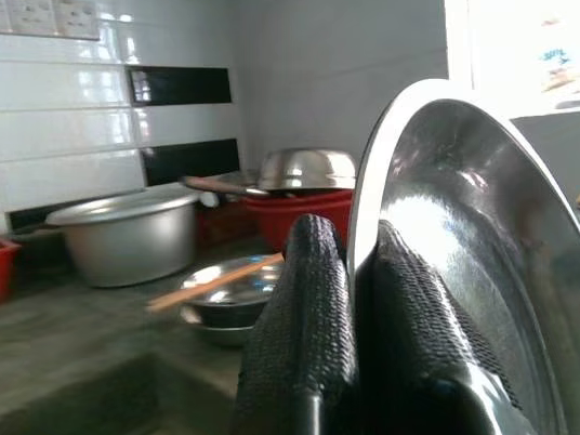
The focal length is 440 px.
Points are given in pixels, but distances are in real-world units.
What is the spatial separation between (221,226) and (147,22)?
0.520m

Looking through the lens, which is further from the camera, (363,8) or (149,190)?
(149,190)

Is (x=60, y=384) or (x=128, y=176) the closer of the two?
(x=60, y=384)

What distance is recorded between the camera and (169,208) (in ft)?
2.329

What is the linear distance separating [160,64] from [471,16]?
2.254 feet

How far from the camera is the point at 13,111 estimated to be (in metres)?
0.875

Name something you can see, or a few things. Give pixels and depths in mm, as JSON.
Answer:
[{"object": "steel plate", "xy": [479, 268], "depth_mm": 181}]

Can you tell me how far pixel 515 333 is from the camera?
0.185 m

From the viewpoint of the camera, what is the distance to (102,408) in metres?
0.455

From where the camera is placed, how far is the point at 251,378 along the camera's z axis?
62 mm

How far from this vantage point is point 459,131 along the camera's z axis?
6.08 inches

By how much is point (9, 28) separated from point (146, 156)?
352mm

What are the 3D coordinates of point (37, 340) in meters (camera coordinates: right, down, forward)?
(-0.303, 0.147, 0.548)

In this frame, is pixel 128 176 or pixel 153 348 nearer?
pixel 153 348

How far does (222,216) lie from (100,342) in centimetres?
40.7

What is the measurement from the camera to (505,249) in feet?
0.618

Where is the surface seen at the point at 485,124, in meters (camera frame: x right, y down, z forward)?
(0.072, -0.034, 0.158)

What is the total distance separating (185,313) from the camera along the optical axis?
44.2 centimetres
